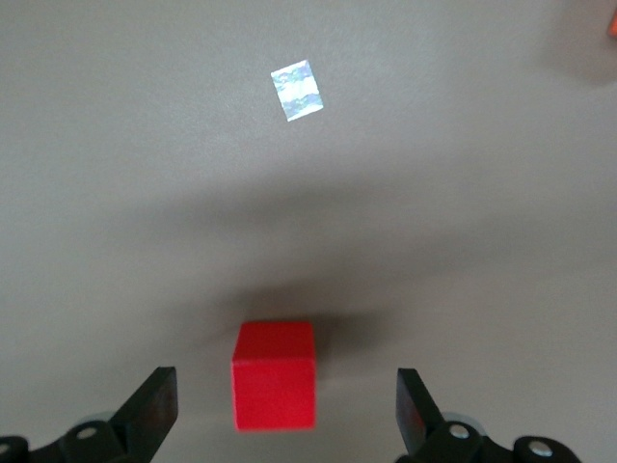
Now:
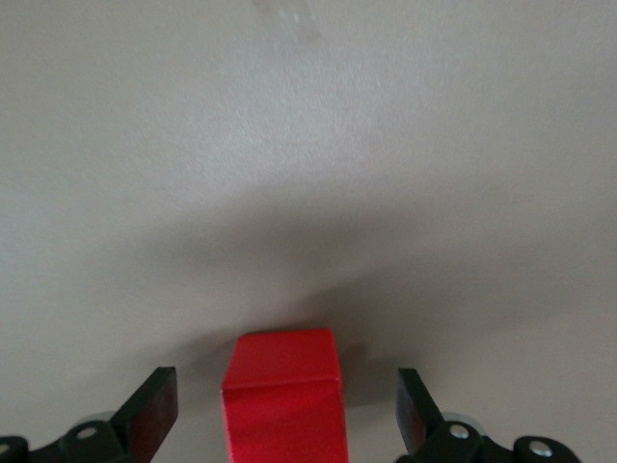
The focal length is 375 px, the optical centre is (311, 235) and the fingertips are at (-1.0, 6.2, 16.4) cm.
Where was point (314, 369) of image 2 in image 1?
[299, 352]
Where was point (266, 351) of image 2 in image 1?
[264, 335]
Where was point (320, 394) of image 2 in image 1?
[302, 368]
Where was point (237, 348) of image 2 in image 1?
[242, 332]
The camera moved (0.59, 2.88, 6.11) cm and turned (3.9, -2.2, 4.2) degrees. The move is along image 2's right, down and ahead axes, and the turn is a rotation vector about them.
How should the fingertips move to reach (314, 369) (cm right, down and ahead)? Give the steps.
Match in image 1: (299, 352)
Lens distortion: small, but the parallax is too slight for a reliable depth
Estimated depth ~ 15.5 cm
Right of the camera = (x - centre x) * depth / focal length = (314 - 311) * 15.5 / 375 = 0.1 cm
Down from the camera = (y - centre y) * depth / focal length = (369 - 235) * 15.5 / 375 = 5.5 cm
Offset = (right, down, depth) - fingertips = (0.1, 5.5, 15.5) - (-1.0, 6.2, 16.4) = (1.1, -0.7, -0.9) cm
Between the fingers? yes
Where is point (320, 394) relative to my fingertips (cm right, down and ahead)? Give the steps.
Match in image 1: (302, 368)
Lens distortion: small
Corrected for the turn = (302, 368) rotated by (-3.9, 2.2, -4.2) degrees = (327, 397)
Shift in x = 327 - 320 = 7 px, too small to triangulate
Estimated depth ~ 14.7 cm
Right of the camera = (x - centre x) * depth / focal length = (320 - 311) * 14.7 / 375 = 0.4 cm
Down from the camera = (y - centre y) * depth / focal length = (394 - 235) * 14.7 / 375 = 6.2 cm
Offset = (right, down, depth) - fingertips = (0.4, 6.2, 14.7) - (-1.0, 6.2, 16.4) = (1.4, 0.0, -1.7) cm
Between the fingers? yes
